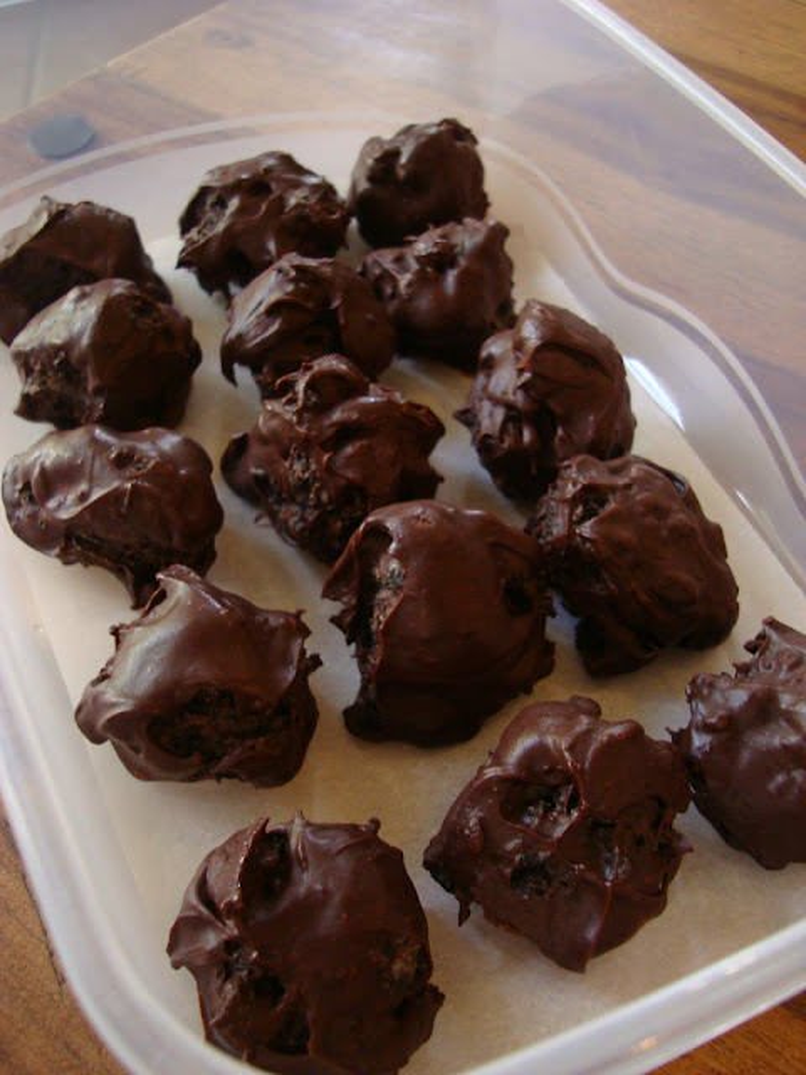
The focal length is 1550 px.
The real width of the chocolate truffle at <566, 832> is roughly 1.4 inches.
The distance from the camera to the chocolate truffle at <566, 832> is 9.0 inches.
